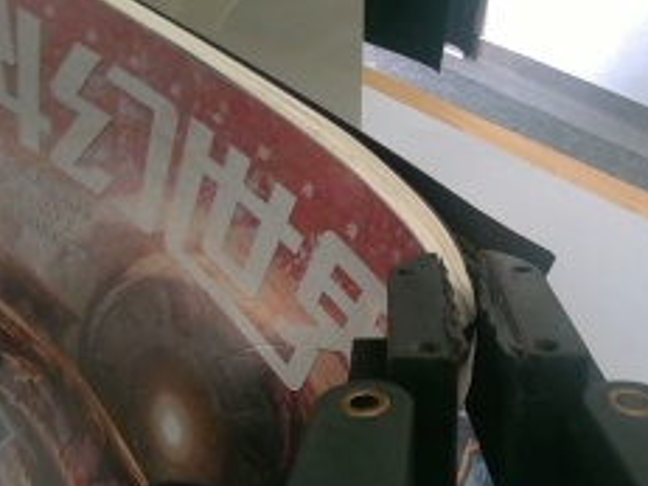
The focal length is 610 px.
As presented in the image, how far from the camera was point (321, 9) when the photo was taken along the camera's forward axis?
0.38 meters

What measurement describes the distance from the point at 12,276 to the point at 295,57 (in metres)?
0.22

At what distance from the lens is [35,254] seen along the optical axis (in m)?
0.21

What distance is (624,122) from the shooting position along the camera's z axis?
176.4 cm

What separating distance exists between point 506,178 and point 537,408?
0.45 metres

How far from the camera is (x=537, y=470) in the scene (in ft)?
0.24

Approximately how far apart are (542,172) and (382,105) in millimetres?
169

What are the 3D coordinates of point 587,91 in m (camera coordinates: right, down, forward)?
(0.814, -0.470, 1.808)

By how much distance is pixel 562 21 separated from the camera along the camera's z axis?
1788mm

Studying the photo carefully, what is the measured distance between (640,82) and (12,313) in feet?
6.11

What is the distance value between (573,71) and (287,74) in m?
1.72

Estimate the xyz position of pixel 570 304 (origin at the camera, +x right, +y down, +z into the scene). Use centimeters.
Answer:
(16.3, 4.1, 38.5)

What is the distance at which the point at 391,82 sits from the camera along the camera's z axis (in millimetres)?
634

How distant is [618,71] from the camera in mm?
1728

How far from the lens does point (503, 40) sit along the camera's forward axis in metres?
1.98

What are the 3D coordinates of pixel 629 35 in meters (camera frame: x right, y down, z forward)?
(0.871, -0.595, 1.658)

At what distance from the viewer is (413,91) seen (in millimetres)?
621
